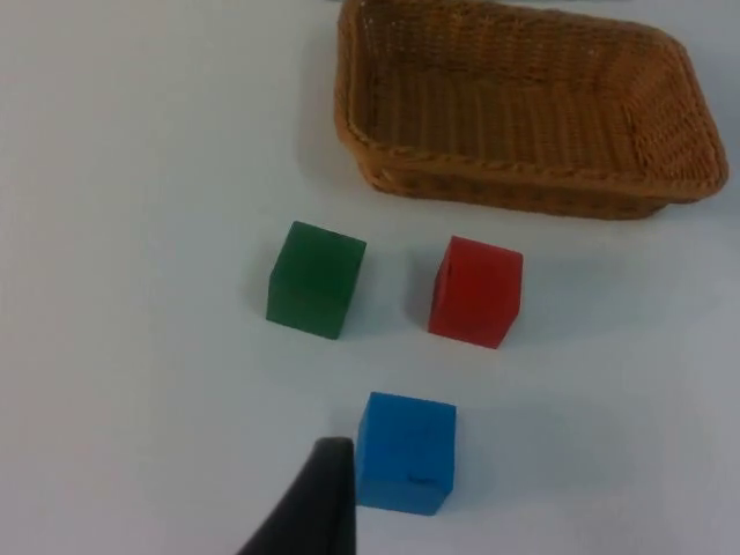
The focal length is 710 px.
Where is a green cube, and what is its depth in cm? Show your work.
Location: (315, 279)
Edges: (298, 328), (328, 230)
Span in the image = sqrt((328 - 298)^2 + (328 - 230)^2) = 102 px
Actual span: about 6.7 cm
Depth = focal length * actual span / span in the image = 710 * 6.7 / 102 = 46.6 cm
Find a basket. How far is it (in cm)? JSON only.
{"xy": [382, 156], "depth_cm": 47.9}
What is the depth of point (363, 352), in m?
0.466
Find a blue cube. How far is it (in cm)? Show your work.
Location: (405, 452)
Edges: (397, 510), (414, 398)
Span in the image = sqrt((414 - 397)^2 + (510 - 398)^2) = 113 px
Actual span: about 6.5 cm
Depth = focal length * actual span / span in the image = 710 * 6.5 / 113 = 40.8 cm
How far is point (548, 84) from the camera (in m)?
0.632
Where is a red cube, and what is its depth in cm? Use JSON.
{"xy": [474, 290], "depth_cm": 44.7}
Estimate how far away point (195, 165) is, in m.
0.530
